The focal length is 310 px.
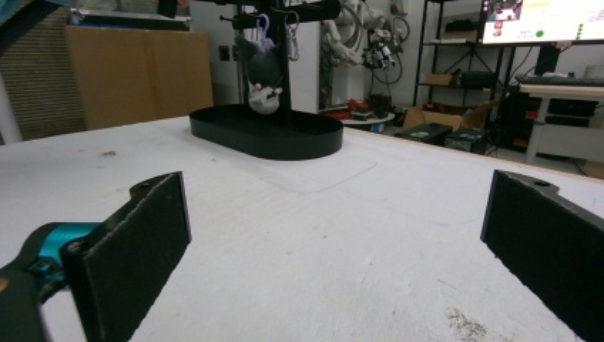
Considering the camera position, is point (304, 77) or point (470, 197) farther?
point (304, 77)

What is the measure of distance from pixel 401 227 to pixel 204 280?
0.154 m

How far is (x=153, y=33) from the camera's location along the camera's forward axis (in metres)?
1.744

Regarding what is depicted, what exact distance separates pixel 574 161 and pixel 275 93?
8.573 feet

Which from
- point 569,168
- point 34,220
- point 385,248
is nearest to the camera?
point 385,248

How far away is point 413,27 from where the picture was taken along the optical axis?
3.071m

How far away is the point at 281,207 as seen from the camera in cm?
28.4

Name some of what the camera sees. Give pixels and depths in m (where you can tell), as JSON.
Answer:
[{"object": "tray", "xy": [267, 136]}, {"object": "black stand", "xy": [287, 64], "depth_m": 0.515}]

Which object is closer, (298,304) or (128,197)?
(298,304)

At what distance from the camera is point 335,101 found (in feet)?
10.502

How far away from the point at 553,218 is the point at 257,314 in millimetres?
145

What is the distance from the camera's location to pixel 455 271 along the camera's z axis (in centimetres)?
20.1

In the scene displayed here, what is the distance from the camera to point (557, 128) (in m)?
1.461

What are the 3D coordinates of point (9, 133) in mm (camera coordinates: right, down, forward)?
(-1939, -246, 2038)

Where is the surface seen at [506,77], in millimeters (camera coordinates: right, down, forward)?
(1734, -788, 2611)

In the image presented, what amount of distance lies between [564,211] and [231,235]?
0.210 m

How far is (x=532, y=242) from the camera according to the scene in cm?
7.7

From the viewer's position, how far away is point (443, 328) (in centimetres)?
16.0
